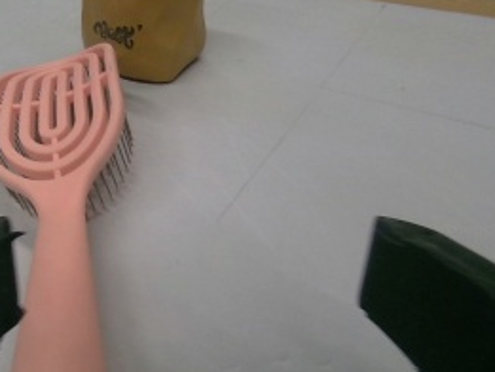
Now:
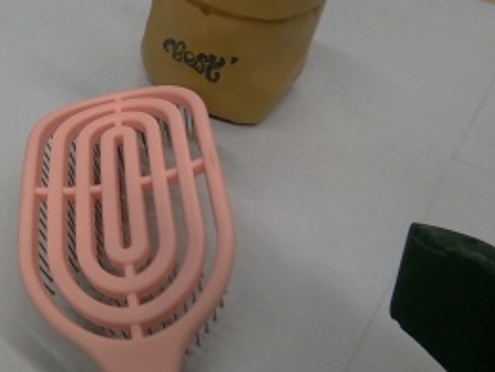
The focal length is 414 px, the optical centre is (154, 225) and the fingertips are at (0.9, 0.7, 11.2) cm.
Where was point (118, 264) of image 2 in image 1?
[47, 138]
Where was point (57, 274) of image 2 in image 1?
[6, 149]
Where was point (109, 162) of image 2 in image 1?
[46, 90]
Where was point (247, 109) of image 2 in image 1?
[159, 68]
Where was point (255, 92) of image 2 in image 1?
[160, 51]
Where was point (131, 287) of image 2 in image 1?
[55, 149]
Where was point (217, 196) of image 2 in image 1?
[113, 91]
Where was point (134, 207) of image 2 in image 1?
[59, 106]
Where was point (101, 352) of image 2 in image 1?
[33, 188]
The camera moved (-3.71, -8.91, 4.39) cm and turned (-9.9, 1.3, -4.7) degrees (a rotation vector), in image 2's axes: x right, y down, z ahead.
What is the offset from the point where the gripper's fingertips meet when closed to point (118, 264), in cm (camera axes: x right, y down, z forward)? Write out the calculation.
Same point in image 1: (47, 138)
Lens distortion: small
Corrected for the turn = (47, 138) rotated by (9.9, -1.3, 4.7) degrees = (42, 49)
Parallax in y = 49 - 264 = -215 px
Pixels from centre = 49 - 225 = -176 px
Depth = (focal length * move down - pixels from centre * move ahead) / parallax = (414 * (-8.91) - (-176) * 4.39) / (-215) = (-3688.74 - (-772.64)) / (-215) = -2916.1 / (-215) = 13.6 cm
Right of the camera = (x - centre x) * depth / focal length = (118 - 154) * 13.6 / 414 = -1.2 cm
Down from the camera = (y - centre y) * depth / focal length = (264 - 225) * 13.6 / 414 = 1.3 cm
From the fingertips = (right, down, depth) - fingertips = (-1.2, 1.3, 13.6) - (0.9, 0.7, 11.2) = (-2.1, 0.6, 2.4) cm
Between the fingers? no
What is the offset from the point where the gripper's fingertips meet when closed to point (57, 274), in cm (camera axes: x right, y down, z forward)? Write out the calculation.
Same point in image 1: (6, 149)
Lens distortion: small
Corrected for the turn = (6, 149) rotated by (9.9, -1.3, 4.7) degrees = (-2, 58)
Parallax in y = 58 - 274 = -216 px
Pixels from centre = 58 - 225 = -167 px
Depth = (focal length * move down - pixels from centre * move ahead) / parallax = (414 * (-8.91) - (-167) * 4.39) / (-216) = (-3688.74 - (-733.13)) / (-216) = -2955.61 / (-216) = 13.7 cm
Right of the camera = (x - centre x) * depth / focal length = (57 - 154) * 13.7 / 414 = -3.2 cm
Down from the camera = (y - centre y) * depth / focal length = (274 - 225) * 13.7 / 414 = 1.6 cm
From the fingertips = (right, down, depth) - fingertips = (-3.2, 1.6, 13.7) - (0.9, 0.7, 11.2) = (-4.1, 0.9, 2.5) cm
Between the fingers? no
